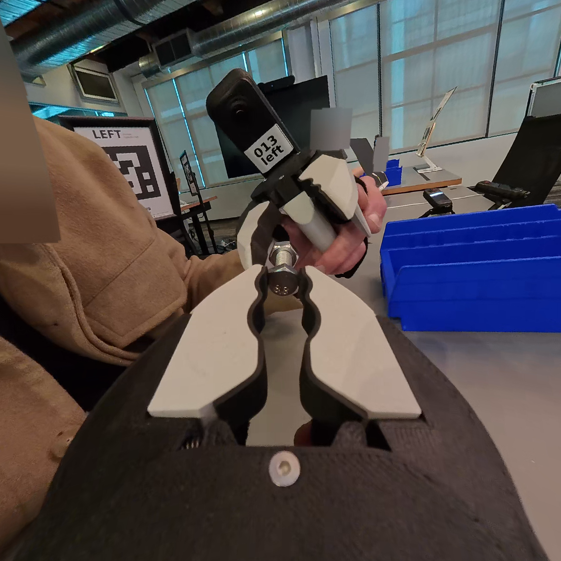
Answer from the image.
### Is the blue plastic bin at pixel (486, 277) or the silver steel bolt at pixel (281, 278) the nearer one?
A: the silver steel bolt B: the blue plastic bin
A

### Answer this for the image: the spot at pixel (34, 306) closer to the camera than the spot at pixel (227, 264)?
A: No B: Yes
B

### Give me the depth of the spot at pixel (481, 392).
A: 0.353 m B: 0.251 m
B

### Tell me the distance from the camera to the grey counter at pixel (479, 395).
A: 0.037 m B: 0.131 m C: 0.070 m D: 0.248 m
D

